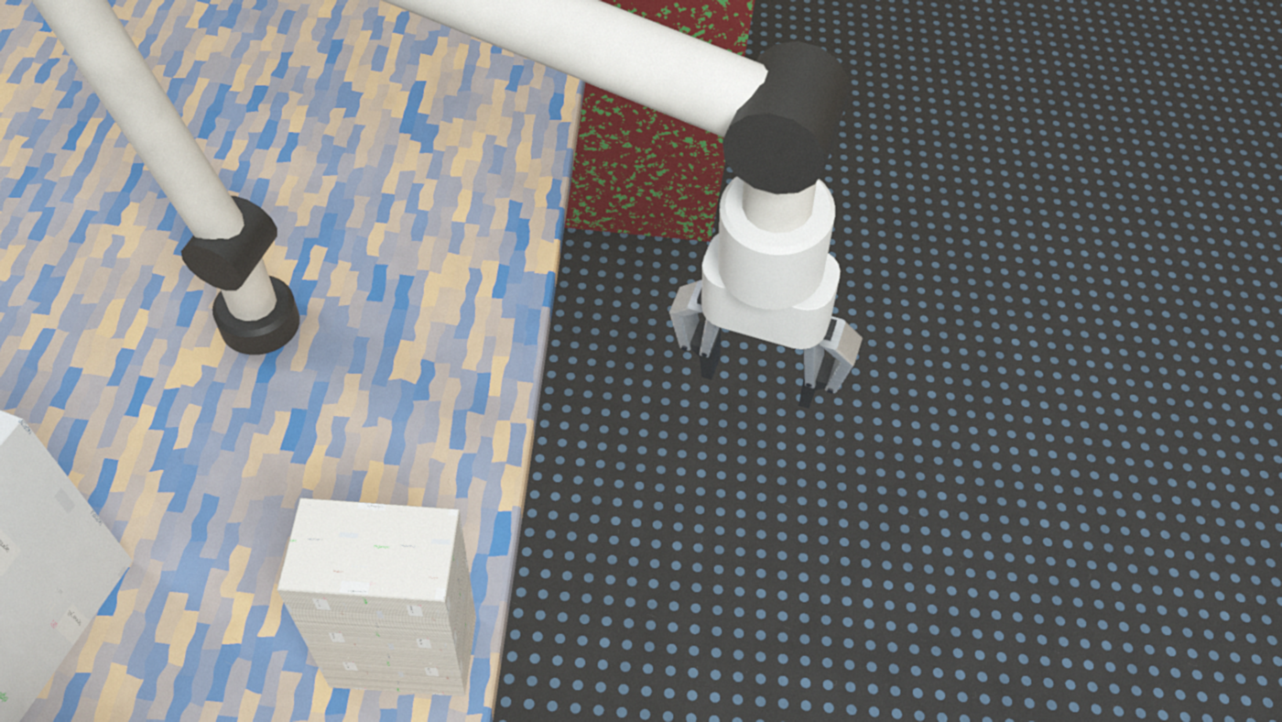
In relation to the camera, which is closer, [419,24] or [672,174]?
[419,24]

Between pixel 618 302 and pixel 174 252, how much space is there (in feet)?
3.011

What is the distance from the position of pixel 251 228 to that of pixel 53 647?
340 mm

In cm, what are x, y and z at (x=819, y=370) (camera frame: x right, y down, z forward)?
(12.2, 0.7, 74.2)

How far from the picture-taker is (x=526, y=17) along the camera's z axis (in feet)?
1.784

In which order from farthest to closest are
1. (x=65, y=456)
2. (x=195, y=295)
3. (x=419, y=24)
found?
(x=419, y=24)
(x=195, y=295)
(x=65, y=456)

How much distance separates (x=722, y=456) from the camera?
1.677m

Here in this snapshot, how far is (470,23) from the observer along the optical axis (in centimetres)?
55.4

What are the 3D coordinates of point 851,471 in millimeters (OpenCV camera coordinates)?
(327, 172, 1678)

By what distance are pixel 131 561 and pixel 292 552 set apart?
25.8cm

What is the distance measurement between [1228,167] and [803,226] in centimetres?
188.6

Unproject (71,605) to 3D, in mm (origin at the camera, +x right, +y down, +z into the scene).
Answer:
(-408, 175, 774)

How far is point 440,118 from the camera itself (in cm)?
112.9

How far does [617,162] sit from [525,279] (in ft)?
2.632

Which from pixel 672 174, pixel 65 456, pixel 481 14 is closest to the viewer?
pixel 481 14

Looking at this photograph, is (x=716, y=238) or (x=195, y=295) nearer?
(x=716, y=238)

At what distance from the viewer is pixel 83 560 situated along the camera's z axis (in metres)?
0.770

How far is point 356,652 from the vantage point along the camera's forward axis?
2.373ft

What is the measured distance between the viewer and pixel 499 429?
0.922 metres

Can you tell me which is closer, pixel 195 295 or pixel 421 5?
pixel 421 5

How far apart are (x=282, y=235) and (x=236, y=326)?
0.138 metres

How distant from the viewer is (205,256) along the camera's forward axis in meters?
0.844

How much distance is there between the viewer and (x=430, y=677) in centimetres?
75.9
